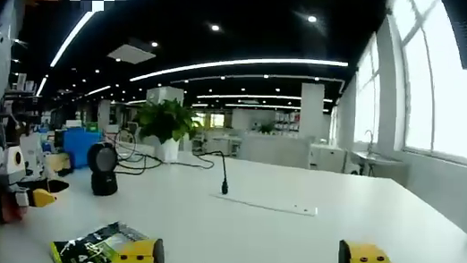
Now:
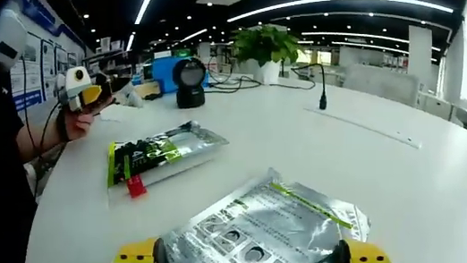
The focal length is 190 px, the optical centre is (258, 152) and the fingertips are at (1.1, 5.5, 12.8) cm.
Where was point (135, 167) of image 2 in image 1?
out of view
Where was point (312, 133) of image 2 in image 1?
[222, 223]
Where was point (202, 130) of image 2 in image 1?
[130, 230]
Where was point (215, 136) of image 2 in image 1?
[144, 238]
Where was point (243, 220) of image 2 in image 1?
out of view
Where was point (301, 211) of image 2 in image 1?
out of view
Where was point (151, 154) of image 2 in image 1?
[97, 260]
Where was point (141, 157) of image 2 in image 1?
out of view
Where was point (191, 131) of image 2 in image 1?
[121, 233]
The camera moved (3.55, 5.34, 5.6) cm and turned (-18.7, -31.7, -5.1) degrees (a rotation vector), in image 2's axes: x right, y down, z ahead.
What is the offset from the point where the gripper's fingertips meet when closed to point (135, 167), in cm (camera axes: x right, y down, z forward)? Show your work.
Same point in image 1: out of view, so can't triangulate
Depth by eye: about 18.3 cm
Right of the camera: about -14.1 cm
Down from the camera: about 1.8 cm
From the fingertips = (right, down, depth) - fingertips = (-14.1, 1.8, 18.3) - (1.1, 5.5, 12.8) = (-15.2, -3.7, 5.5) cm
Between the fingers? no
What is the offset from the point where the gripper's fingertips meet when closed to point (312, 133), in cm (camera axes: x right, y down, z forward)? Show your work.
Same point in image 1: (222, 223)
Lens distortion: too large to triangulate
Depth by eye: about 30.8 cm
Right of the camera: about 9.0 cm
Down from the camera: about -3.1 cm
From the fingertips = (right, down, depth) - fingertips = (9.0, -3.1, 30.8) - (1.1, 5.5, 12.8) = (7.9, -8.6, 18.0) cm
Between the fingers? no
